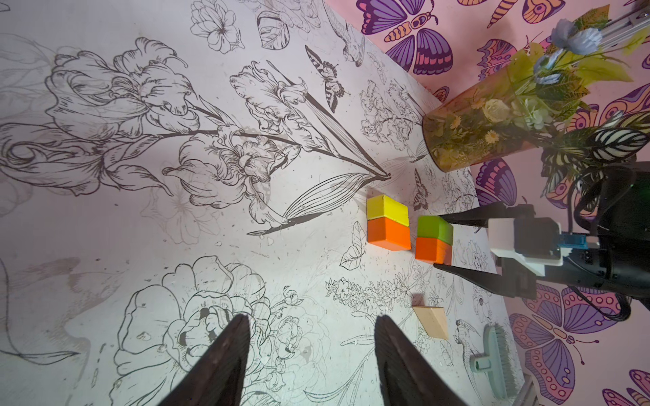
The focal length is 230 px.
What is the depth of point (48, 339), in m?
0.12
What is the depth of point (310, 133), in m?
0.29
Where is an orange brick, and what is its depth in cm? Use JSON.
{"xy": [389, 234], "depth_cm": 29.7}
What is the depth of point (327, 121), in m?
0.32
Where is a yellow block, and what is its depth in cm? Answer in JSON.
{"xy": [382, 206], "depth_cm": 30.5}
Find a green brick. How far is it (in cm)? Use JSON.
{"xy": [434, 227], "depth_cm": 31.9}
